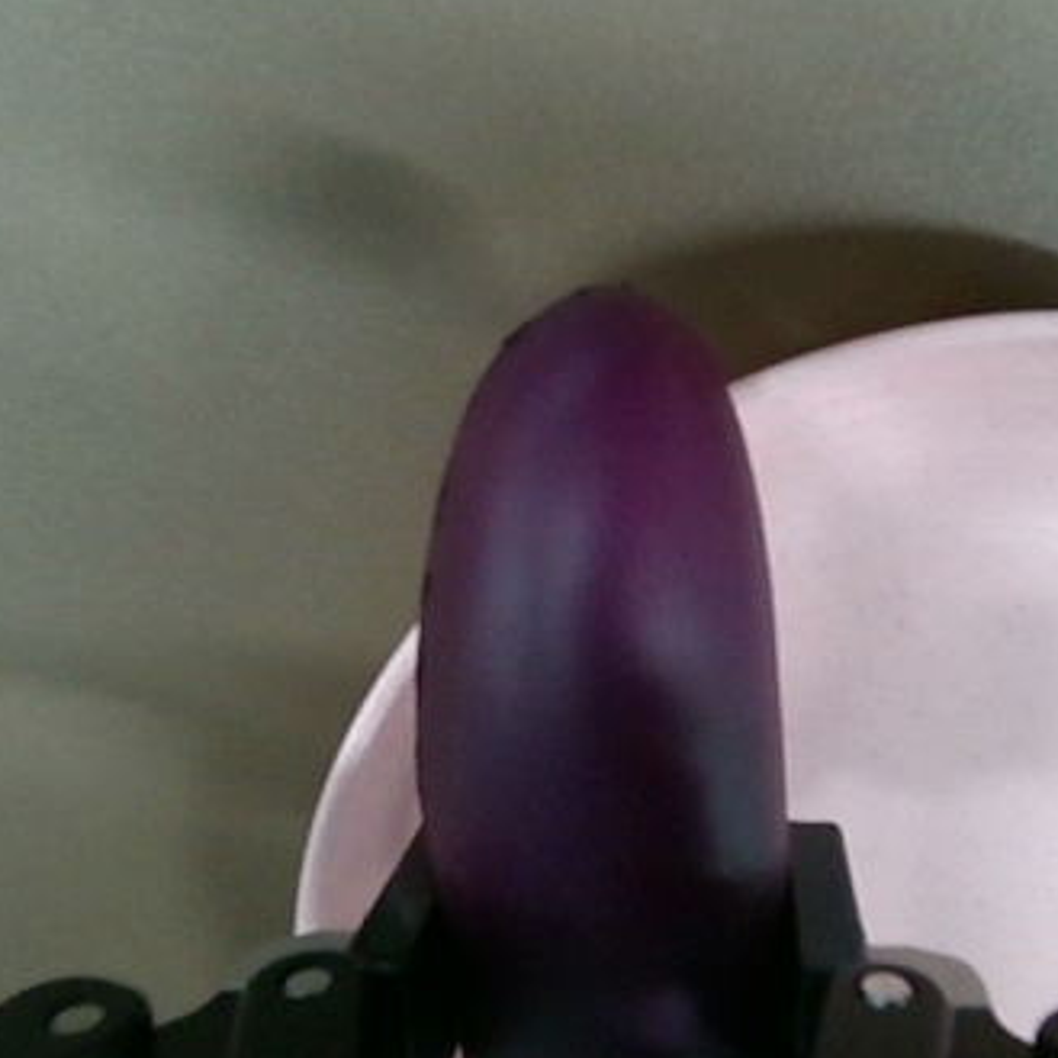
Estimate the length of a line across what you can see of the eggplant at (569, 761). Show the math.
Real size ≈ 3.6 cm
Edge pixels: (421, 772), (780, 747)
Size in the image = √((780 − 421)² + (772 − 747)²) = 360 px
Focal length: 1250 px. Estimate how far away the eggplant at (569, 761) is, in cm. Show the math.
Distance = focal length × real size ÷ size in the image = 1250 × 3.6 ÷ 360 = 12.5 cm
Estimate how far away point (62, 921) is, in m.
0.197
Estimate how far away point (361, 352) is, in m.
0.169
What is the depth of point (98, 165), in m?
0.156
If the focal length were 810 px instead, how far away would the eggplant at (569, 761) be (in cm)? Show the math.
Distance = focal length × real size ÷ size in the image = 810 × 3.6 ÷ 360 = 8.1 cm
